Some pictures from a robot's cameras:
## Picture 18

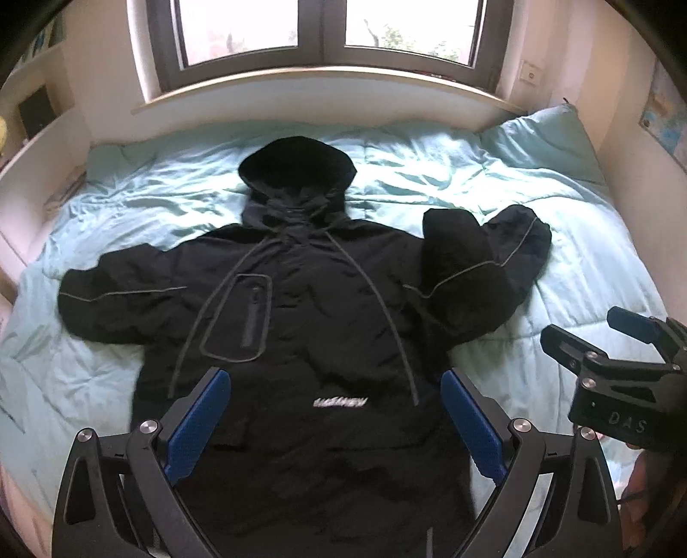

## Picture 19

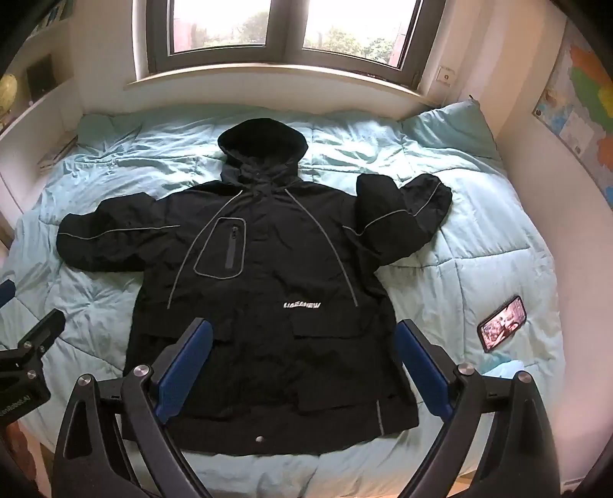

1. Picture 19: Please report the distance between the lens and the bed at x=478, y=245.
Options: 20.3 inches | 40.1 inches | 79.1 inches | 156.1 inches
20.3 inches
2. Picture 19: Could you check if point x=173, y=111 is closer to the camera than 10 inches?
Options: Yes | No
No
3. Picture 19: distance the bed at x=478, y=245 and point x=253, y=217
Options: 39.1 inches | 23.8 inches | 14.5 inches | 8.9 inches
23.8 inches
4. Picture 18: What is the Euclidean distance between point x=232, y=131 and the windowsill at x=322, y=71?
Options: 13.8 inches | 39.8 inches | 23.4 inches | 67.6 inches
13.8 inches
